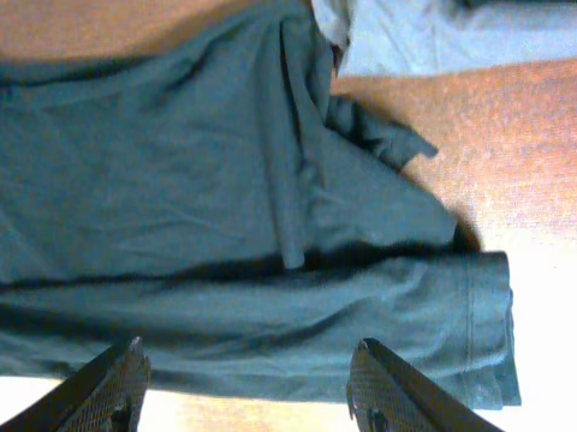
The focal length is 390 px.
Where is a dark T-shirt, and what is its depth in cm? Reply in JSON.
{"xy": [167, 205], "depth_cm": 33.0}
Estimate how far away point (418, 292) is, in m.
0.288
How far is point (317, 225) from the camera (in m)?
0.305
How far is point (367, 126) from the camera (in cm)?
27.8
